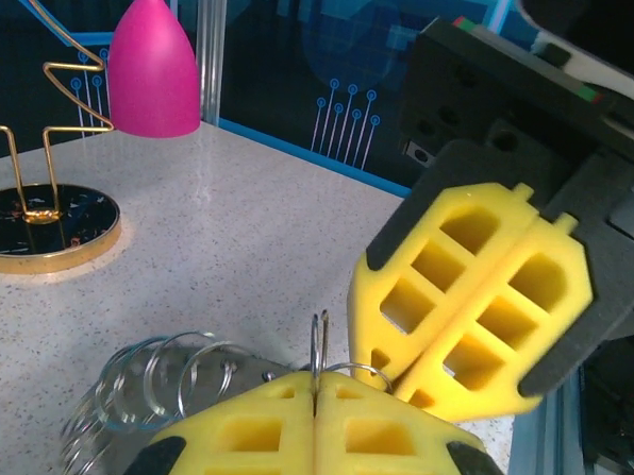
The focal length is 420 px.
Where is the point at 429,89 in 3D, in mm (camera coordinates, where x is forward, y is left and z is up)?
(119, -32, 42)

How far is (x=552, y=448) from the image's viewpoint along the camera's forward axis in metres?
0.342

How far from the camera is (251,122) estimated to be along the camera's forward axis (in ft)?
2.842

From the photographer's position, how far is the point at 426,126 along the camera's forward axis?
131 millimetres

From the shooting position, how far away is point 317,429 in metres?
0.066

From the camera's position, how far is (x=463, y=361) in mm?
102

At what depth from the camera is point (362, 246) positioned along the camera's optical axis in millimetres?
548

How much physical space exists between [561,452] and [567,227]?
0.342m

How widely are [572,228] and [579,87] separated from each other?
38 mm

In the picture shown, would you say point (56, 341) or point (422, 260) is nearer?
point (422, 260)

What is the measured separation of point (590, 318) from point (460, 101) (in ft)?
0.207

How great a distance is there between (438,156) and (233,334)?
12.51 inches

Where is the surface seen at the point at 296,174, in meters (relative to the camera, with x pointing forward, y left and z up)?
(0.698, 0.035, 0.105)

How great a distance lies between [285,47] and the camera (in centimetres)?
76.1

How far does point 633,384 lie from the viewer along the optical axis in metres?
0.366

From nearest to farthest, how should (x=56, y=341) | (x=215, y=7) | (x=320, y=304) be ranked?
(x=56, y=341), (x=320, y=304), (x=215, y=7)

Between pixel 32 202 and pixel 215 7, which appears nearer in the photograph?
pixel 32 202

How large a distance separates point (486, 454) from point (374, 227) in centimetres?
53.8

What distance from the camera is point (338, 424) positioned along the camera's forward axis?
0.068 metres

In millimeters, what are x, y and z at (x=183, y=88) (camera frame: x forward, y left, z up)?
(368, 119, 133)

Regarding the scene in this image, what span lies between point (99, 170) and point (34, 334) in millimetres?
316

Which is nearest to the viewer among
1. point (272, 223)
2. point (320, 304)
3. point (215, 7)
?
point (320, 304)
